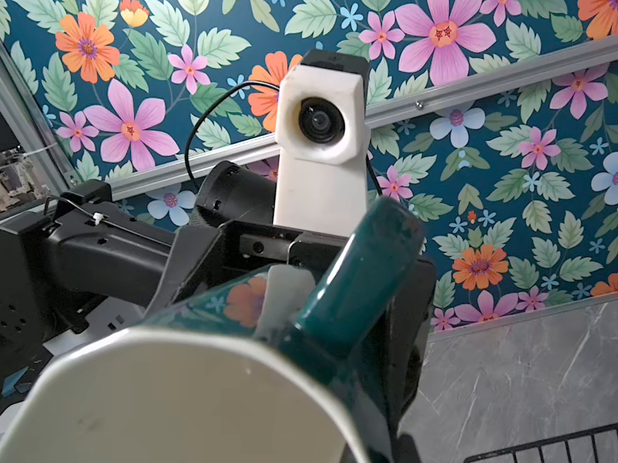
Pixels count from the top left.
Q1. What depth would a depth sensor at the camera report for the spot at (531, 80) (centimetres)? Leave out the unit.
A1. 50.6

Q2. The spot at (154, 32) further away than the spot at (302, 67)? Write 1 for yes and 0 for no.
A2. 1

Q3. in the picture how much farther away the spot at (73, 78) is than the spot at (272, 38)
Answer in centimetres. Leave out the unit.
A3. 9.0

